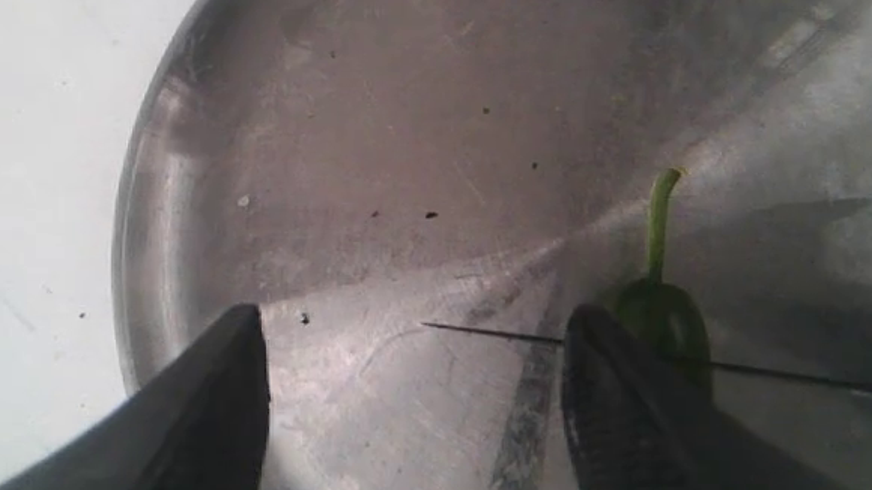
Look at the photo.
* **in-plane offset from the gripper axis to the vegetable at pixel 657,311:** Right: 6cm; down: 3cm.
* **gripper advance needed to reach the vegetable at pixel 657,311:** 6cm.
